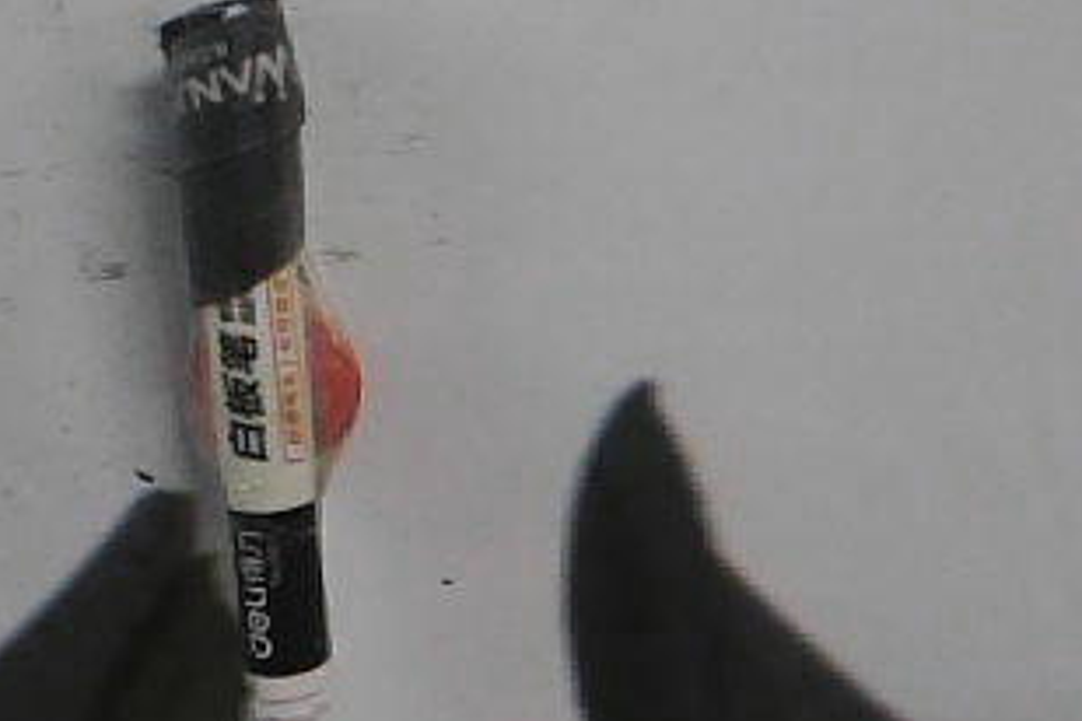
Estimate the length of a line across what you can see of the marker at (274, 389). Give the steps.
True size ≈ 10.9 cm
Edges: (200, 8), (328, 665)
Size in the image = √((328 − 200)² + (665 − 8)²) = 669 px
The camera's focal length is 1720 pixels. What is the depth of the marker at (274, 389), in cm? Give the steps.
Distance from the camera = focal length × true size / size in the image = 1720 × 10.9 / 669 = 28.0 cm
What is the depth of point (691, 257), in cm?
29.8
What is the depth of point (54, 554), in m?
0.30
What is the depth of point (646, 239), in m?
0.30
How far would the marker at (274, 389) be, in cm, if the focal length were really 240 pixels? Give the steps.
Distance from the camera = focal length × true size / size in the image = 240 × 10.9 / 669 = 3.9 cm
